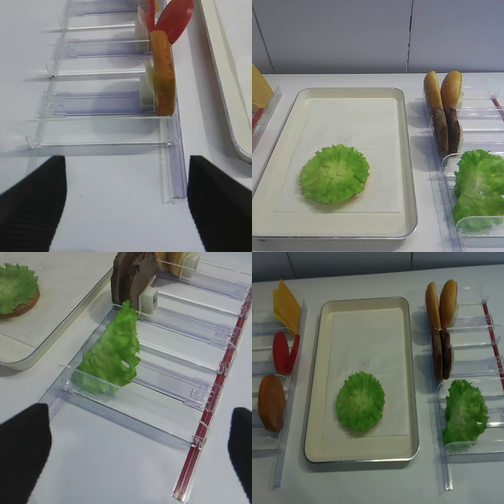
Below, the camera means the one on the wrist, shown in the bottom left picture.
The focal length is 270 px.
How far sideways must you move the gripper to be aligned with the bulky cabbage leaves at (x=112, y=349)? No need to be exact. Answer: Left 0.03 meters.
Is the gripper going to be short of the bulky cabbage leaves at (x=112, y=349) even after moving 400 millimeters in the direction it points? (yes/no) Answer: No.
